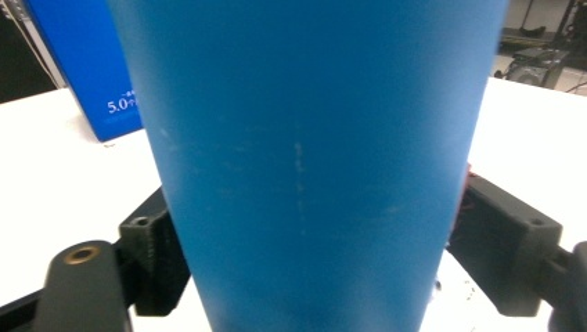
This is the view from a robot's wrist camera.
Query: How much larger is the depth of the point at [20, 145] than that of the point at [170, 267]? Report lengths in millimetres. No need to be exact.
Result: 225
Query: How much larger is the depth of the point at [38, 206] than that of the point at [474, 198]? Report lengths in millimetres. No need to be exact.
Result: 141
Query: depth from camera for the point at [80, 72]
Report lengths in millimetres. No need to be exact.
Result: 257
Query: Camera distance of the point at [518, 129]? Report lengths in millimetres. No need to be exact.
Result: 261
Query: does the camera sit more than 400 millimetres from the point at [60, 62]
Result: nope
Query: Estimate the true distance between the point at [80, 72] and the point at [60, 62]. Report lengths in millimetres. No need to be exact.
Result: 15
